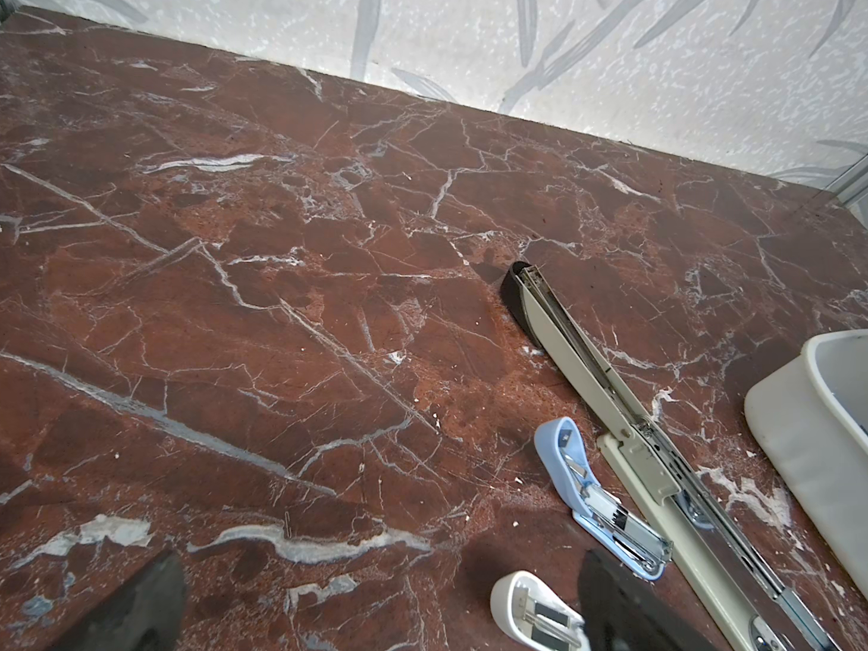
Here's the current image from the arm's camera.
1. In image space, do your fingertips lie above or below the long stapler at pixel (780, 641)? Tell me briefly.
In the shot, the fingertips are above the long stapler at pixel (780, 641).
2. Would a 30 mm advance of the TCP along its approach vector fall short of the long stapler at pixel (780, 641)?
yes
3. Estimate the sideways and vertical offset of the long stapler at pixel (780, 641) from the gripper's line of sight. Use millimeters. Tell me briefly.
Translate 222 mm right and 147 mm down.
